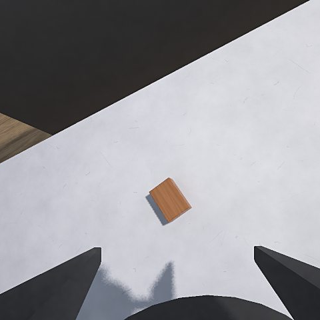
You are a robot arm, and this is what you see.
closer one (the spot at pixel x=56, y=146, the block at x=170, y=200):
the block at x=170, y=200
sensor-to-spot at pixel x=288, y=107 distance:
34.9 cm
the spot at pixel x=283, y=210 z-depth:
32.2 cm
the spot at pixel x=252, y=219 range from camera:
33.1 cm
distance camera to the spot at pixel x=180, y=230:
35.7 cm
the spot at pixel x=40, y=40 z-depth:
58.2 cm
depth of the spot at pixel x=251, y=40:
39.1 cm
